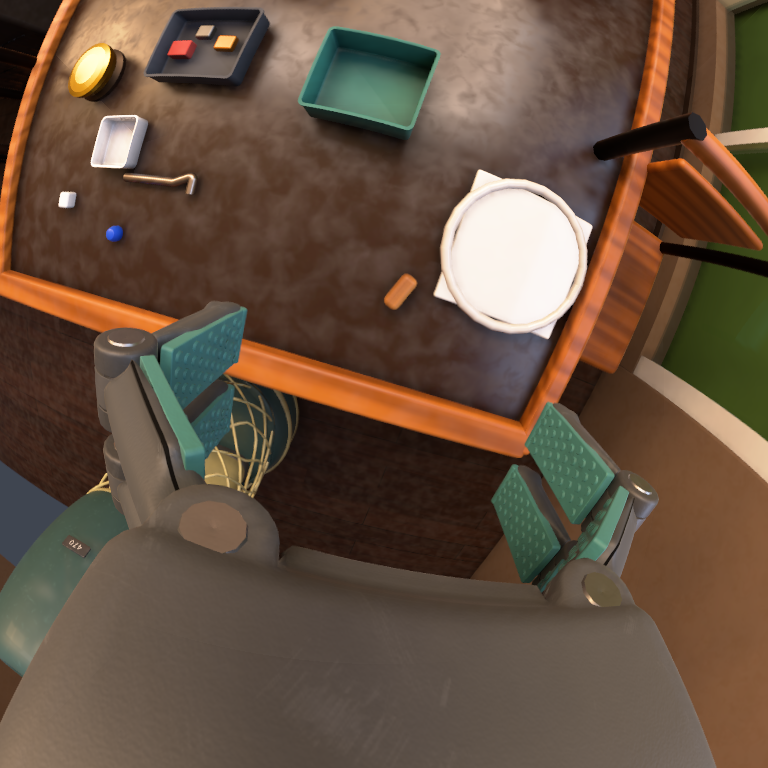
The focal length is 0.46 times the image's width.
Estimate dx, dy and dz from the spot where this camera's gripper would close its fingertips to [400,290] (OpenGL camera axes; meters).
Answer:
(0.023, 0.143, -0.357)

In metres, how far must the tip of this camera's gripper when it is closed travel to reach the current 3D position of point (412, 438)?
1.37

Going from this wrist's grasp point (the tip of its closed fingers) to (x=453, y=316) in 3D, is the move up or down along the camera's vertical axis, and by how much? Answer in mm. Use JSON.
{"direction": "up", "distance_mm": 114}

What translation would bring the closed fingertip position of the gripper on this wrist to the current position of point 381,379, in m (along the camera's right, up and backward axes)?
(-0.004, 0.019, -0.438)

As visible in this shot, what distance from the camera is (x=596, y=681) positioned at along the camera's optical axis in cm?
2.5

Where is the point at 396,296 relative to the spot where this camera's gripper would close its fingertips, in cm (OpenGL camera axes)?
(1.7, 13.5, -36.1)

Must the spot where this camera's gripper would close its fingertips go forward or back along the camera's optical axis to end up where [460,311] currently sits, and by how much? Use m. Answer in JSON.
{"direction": "forward", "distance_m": 0.392}

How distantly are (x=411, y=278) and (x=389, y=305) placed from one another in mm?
49

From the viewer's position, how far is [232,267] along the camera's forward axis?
19.46 inches

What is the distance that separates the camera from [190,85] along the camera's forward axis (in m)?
0.37

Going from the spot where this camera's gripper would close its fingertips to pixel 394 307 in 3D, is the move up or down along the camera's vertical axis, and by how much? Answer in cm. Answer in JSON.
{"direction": "up", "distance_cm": 12.0}

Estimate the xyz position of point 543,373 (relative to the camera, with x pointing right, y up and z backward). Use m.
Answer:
(0.264, 0.017, -0.550)

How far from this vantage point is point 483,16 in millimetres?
322

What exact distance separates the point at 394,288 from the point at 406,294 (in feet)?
0.06

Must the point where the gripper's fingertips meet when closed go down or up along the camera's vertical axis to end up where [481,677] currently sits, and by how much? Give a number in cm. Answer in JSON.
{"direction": "down", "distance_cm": 1.6}

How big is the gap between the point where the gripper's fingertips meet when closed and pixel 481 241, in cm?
42.1

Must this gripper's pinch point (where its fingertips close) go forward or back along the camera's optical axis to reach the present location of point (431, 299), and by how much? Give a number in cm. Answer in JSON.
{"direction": "forward", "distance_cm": 38.6}

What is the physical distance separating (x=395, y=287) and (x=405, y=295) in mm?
18

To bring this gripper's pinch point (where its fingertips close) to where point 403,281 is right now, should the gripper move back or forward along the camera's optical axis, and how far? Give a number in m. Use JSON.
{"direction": "forward", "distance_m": 0.353}

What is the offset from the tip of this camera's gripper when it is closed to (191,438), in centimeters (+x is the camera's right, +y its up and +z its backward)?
(-3.0, 0.4, 8.0)
